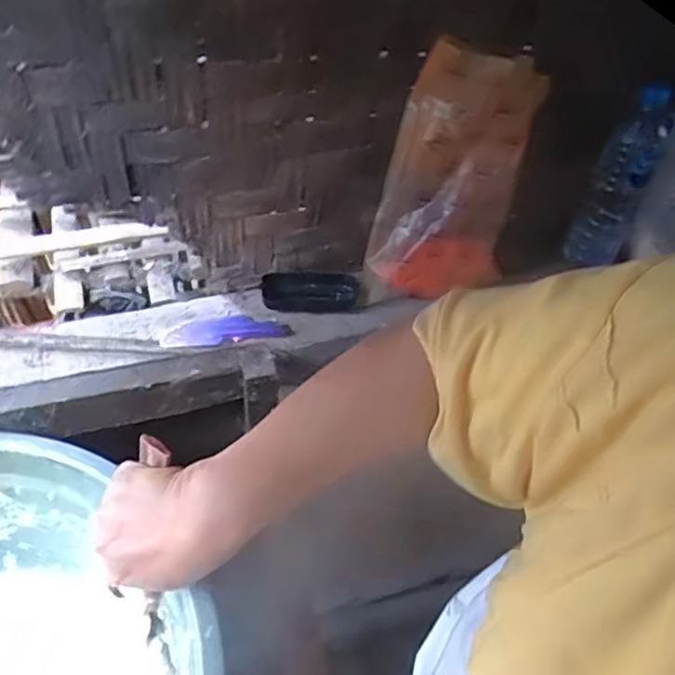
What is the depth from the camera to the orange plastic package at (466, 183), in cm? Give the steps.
Edge pixels: (492, 52), (424, 298)
True span across the view ≈ 26.6 cm
Span in pixels = √((492 - 424)² + (298 - 52)²) = 255 px
Focal length ≈ 600 px
Distance from the camera = focal length × true span / span in pixels = 600 × 26.6 / 255 = 62.6 cm
